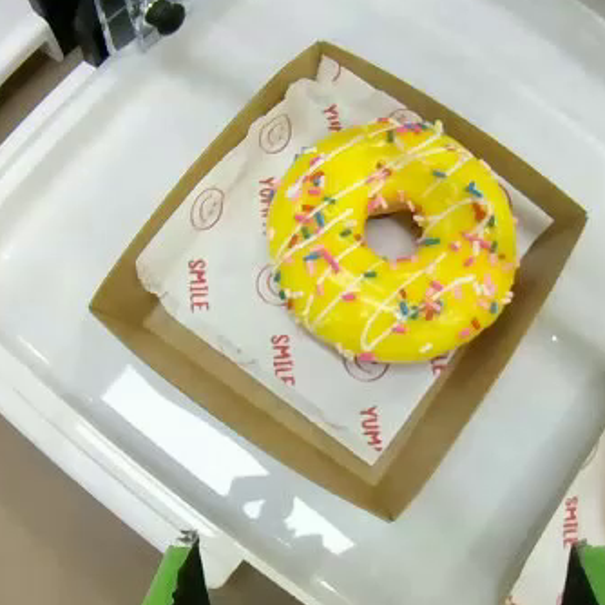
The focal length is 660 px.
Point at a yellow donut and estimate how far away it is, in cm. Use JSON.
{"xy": [412, 308], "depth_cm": 22.4}
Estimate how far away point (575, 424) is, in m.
0.257
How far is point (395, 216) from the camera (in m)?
0.250
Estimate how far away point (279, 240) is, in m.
0.228
